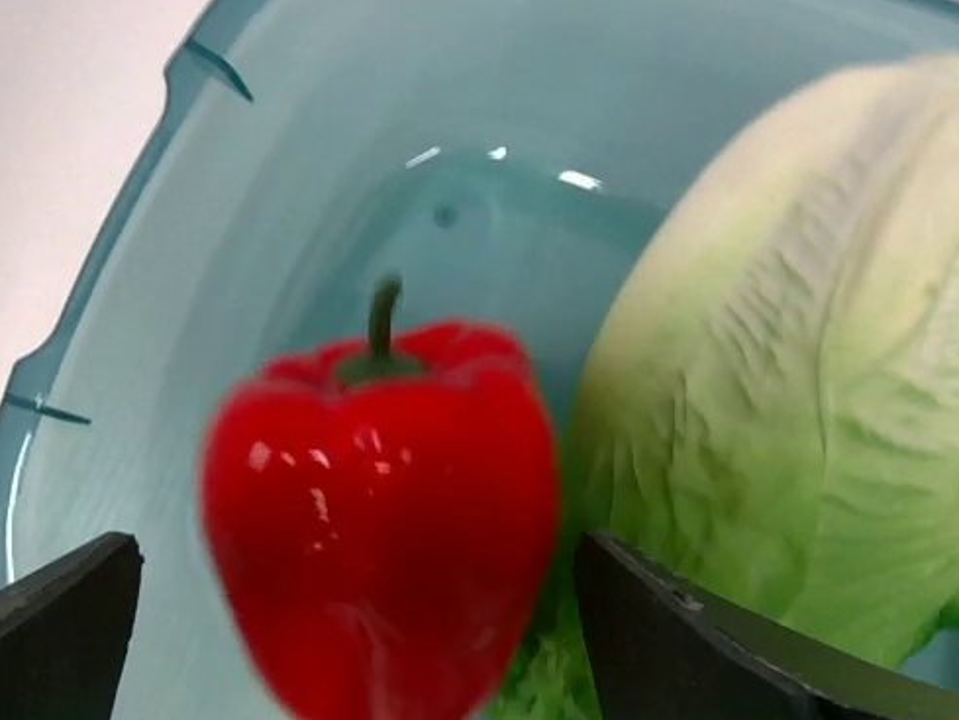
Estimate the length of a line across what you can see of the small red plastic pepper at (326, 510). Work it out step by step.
Actual span: about 6.7 cm
Edges: (202, 510), (557, 510)
Span in pixels = 557 - 202 = 355 px
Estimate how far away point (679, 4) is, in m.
0.21
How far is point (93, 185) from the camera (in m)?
0.28
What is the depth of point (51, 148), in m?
0.29
